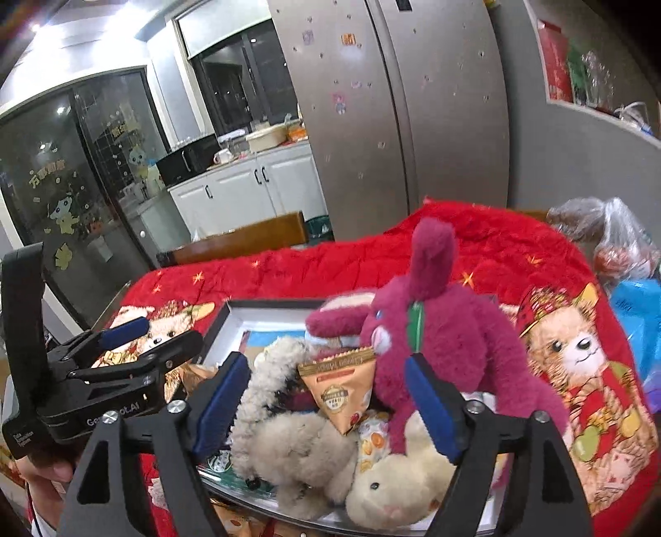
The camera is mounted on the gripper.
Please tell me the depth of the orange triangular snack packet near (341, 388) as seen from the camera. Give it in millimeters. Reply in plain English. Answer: The orange triangular snack packet near (341, 388) sits 156 mm from the camera.
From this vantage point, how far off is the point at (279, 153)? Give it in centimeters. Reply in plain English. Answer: The depth of the point at (279, 153) is 142.5 cm.
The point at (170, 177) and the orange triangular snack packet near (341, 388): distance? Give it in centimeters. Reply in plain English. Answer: Taking depth into account, the point at (170, 177) and the orange triangular snack packet near (341, 388) are 212.9 cm apart.
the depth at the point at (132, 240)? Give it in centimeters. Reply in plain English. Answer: The point at (132, 240) lies at roughly 148.7 cm from the camera.
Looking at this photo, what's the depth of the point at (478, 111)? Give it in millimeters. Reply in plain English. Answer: From the viewpoint of this photo, the point at (478, 111) is 708 mm away.
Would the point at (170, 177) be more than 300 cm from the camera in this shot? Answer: no
